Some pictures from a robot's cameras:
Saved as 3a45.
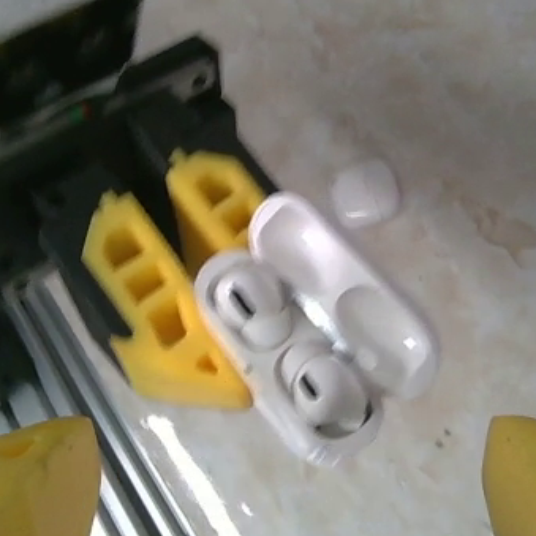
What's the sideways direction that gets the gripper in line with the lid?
right
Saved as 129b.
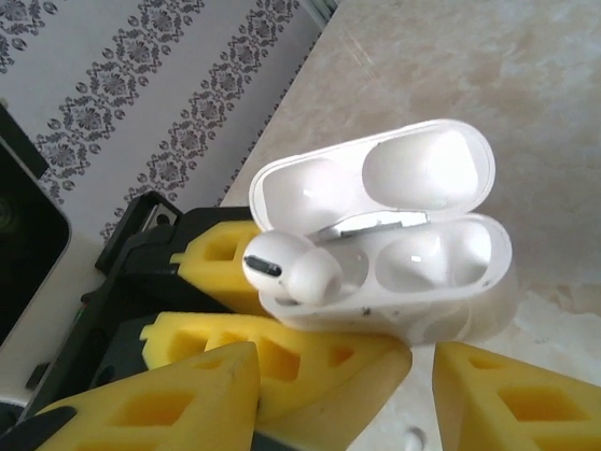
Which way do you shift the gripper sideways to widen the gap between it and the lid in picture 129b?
left
